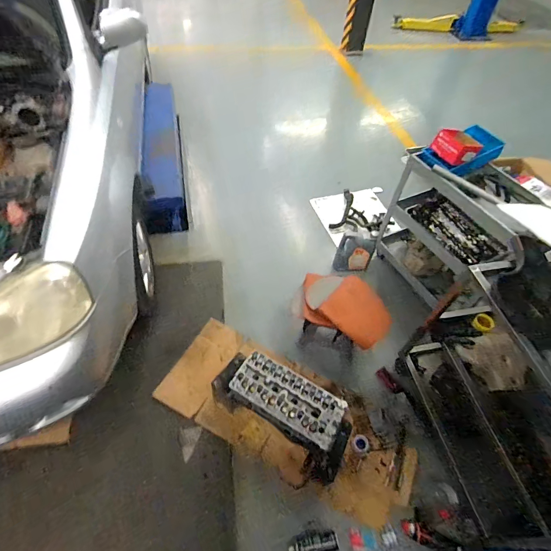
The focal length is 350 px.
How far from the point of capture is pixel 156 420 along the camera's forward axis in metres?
1.609

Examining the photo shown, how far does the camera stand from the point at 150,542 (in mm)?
1411

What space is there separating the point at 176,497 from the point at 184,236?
1.453 metres

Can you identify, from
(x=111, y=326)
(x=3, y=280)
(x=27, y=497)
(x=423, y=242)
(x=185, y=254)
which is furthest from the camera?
(x=185, y=254)

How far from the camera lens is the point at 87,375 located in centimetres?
128.2

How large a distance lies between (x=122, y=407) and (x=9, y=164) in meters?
1.077

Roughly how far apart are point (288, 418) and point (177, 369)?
66.2 cm

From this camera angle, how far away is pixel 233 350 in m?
1.825

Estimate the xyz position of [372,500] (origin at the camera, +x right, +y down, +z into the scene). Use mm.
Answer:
(419, 972, 1496)

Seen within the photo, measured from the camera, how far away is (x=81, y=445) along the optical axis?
1523 mm

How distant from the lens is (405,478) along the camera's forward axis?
61.68 inches

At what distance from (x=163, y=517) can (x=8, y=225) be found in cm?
128.5

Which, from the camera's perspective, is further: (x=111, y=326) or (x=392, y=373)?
(x=392, y=373)

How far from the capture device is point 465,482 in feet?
4.892

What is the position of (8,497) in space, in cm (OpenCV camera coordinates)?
(-109.8, 91.5, 142.5)

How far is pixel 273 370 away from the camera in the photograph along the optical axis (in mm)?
1426

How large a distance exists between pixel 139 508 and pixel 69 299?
0.987 metres

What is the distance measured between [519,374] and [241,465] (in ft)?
3.877

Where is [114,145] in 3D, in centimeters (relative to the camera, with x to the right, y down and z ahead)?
(-66.5, -53.7, 143.2)

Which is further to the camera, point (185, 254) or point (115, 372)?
point (185, 254)

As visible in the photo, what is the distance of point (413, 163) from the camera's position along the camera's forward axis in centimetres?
176.3

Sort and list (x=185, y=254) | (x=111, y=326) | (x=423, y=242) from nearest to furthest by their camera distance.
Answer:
(x=111, y=326) < (x=423, y=242) < (x=185, y=254)

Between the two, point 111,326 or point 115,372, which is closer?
point 111,326
